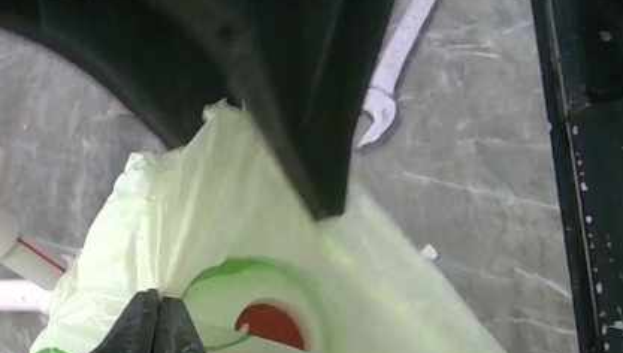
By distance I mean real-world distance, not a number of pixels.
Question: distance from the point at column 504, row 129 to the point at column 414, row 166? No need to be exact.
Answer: about 0.06 metres

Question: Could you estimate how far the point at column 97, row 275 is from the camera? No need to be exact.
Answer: about 0.16 metres

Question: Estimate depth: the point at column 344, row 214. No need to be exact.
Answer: about 0.22 metres

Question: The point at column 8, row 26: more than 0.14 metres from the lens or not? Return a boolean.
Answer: true

